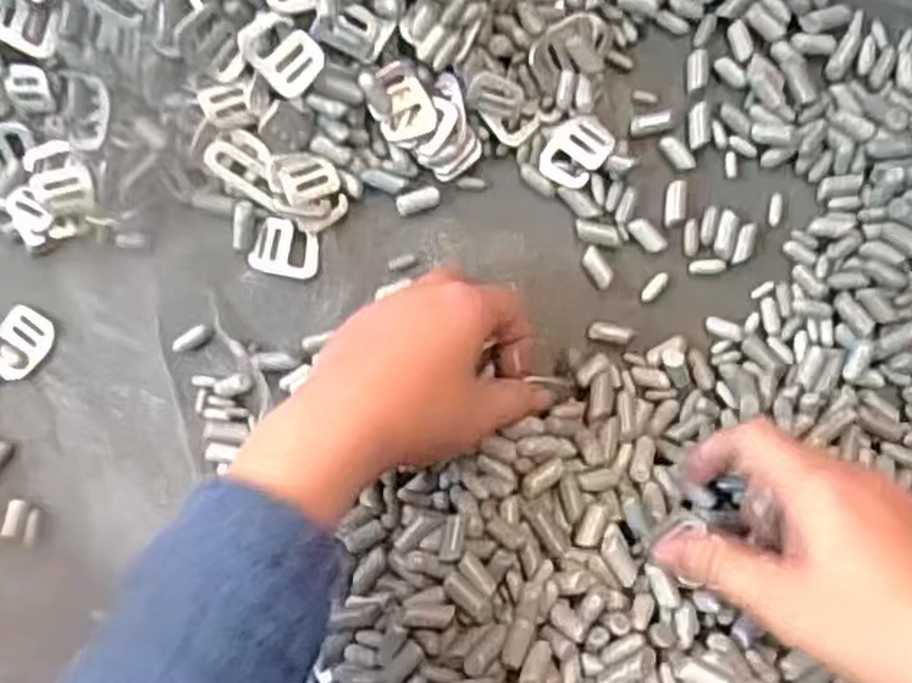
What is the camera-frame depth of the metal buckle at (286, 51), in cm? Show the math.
Edge pixels: (250, 22), (313, 85)
Real size across the line of sight: about 3.8 cm
Apparent size = sqrt((313 - 250)^2 + (85 - 22)^2) = 89 px
Focal length: about 890 px
Distance from the camera = focal length * real size / apparent size = 890 * 3.8 / 89 = 38.0 cm
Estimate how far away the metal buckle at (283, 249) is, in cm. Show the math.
Edge pixels: (247, 255), (320, 255)
Real size across the line of sight: about 3.5 cm
Apparent size = 320 - 247 = 73 px
Distance from the camera = focal length * real size / apparent size = 890 * 3.5 / 73 = 42.7 cm
